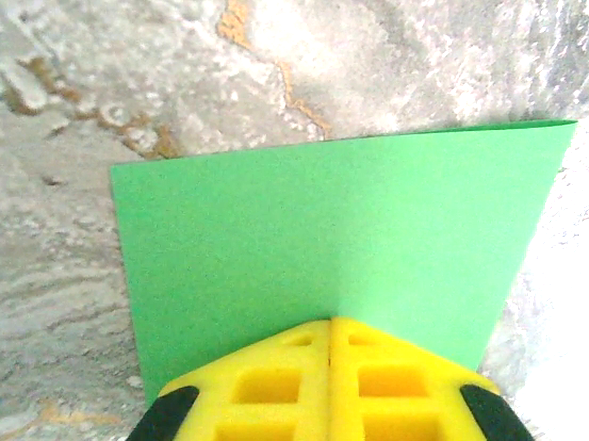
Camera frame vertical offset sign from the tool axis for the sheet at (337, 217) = Up.
